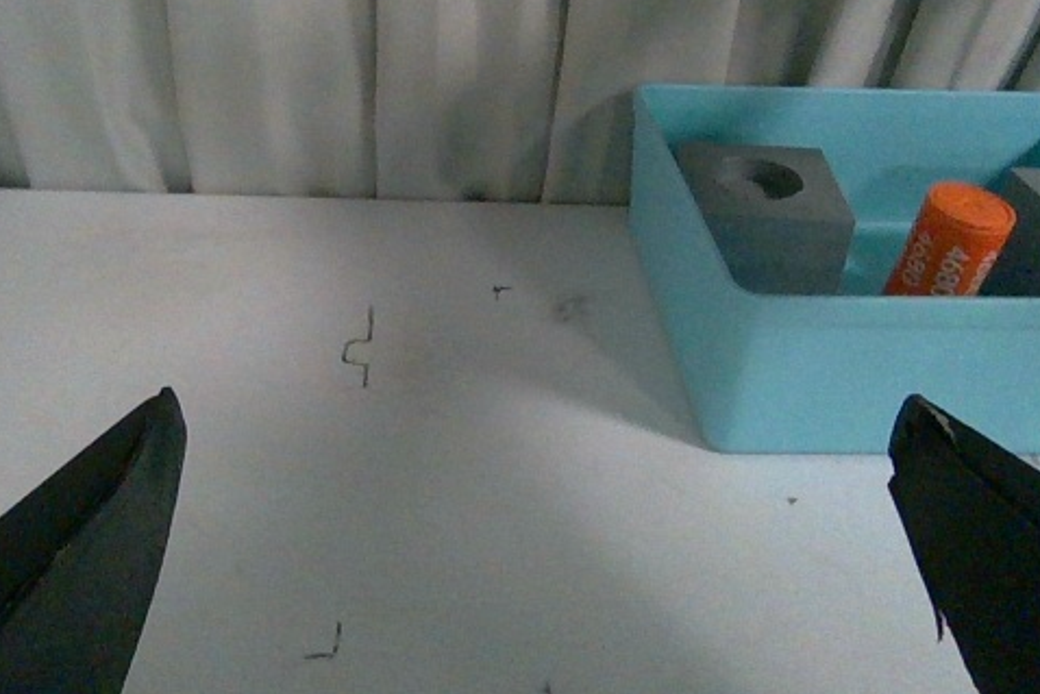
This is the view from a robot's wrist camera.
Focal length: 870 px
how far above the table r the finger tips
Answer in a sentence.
The tips are 25.5 centimeters up.

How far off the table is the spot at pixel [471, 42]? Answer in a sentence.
It's 13.0 centimeters up.

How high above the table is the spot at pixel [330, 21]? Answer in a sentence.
It's 14.3 centimeters up.

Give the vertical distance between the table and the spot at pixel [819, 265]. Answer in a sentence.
Its height is 6.0 centimeters.

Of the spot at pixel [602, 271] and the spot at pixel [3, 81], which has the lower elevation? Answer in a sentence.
The spot at pixel [602, 271] is lower.

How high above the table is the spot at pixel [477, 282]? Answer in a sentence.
Its height is 0.0 centimeters.

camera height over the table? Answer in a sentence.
The camera is at 32.7 centimeters.

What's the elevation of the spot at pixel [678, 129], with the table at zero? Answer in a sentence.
It's 7.6 centimeters up.

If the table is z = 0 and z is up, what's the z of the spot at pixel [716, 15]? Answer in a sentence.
It's 15.1 centimeters up.

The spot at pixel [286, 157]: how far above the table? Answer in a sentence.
Its height is 4.1 centimeters.

